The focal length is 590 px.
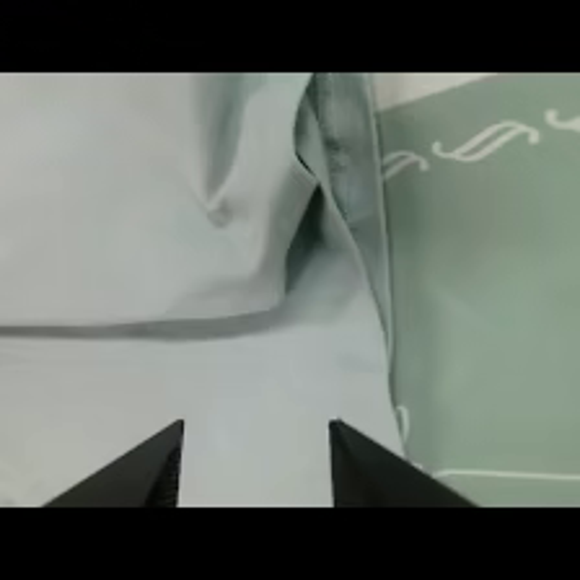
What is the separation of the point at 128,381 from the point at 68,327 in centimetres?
4.9

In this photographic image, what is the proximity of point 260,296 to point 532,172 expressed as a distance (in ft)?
0.389

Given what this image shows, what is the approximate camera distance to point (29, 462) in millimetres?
417

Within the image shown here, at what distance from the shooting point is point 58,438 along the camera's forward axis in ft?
1.280

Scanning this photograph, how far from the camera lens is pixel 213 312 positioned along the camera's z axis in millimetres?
282

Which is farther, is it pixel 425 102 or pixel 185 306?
pixel 185 306

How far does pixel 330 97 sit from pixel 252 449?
170 mm

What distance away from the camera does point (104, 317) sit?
324 mm

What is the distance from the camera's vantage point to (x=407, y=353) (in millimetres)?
234

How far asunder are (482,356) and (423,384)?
0.089 ft

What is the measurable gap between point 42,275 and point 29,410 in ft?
0.344

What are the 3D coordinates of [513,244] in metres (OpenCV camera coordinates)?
(0.088, -0.026, 0.201)

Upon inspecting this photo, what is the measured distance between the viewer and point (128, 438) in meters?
0.351

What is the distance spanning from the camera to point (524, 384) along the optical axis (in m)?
0.211

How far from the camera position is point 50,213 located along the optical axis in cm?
32.7

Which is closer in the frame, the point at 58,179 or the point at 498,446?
the point at 498,446

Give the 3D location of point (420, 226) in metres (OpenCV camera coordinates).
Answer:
(0.061, -0.035, 0.215)

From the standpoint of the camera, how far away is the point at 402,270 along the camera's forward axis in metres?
0.224

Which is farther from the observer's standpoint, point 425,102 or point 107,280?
point 107,280

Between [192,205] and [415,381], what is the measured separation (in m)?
0.125

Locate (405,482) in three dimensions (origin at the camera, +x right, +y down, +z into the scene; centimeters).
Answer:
(3.7, 3.9, 14.5)
